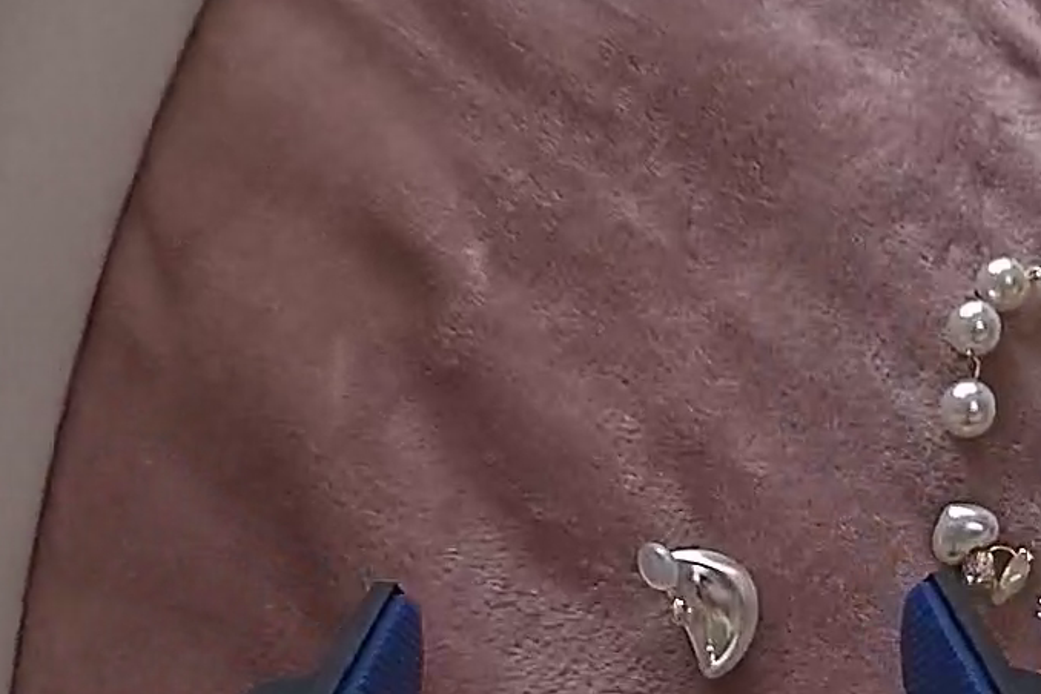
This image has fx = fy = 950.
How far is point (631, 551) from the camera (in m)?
0.185
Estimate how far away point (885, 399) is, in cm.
19.0
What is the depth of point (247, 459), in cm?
19.7
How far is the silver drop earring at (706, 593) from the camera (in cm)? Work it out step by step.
True size ~ 2.4 cm
Edge pixels: (678, 548), (745, 655)
Apparent size = sqrt((745 - 678)**2 + (655 - 548)**2) = 126 px
Depth = focal length * true size / apparent size = 950 * 2.4 / 126 = 18.1 cm
